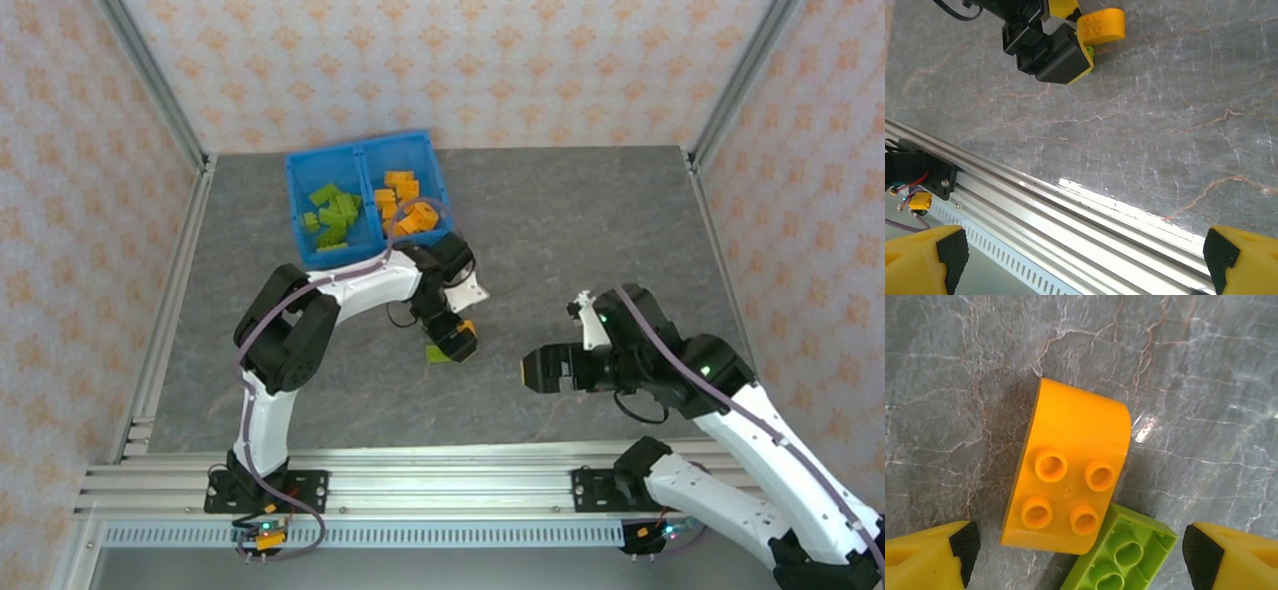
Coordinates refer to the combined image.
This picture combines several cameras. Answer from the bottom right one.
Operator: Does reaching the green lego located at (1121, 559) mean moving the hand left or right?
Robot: right
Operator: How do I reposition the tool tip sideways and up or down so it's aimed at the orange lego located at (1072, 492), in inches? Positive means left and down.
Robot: [0.1, -0.9]
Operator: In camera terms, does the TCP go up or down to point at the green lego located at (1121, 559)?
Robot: down
